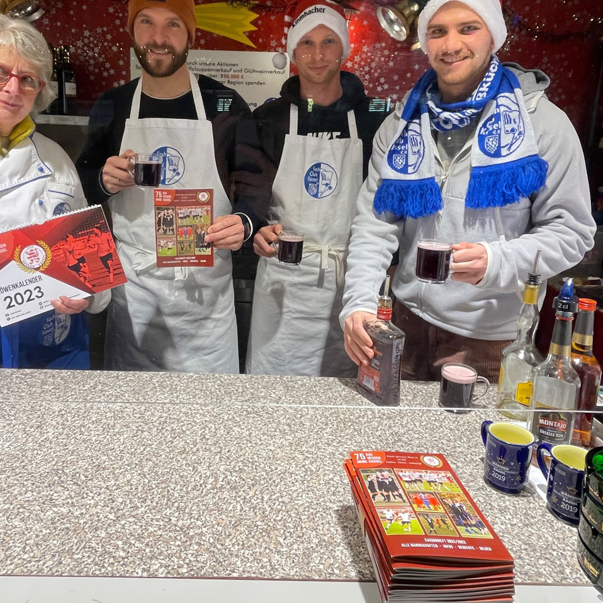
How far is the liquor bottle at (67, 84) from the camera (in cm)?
135.5
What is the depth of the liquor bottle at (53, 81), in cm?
134.6
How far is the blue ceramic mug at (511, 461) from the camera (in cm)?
98.5
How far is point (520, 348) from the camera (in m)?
1.265
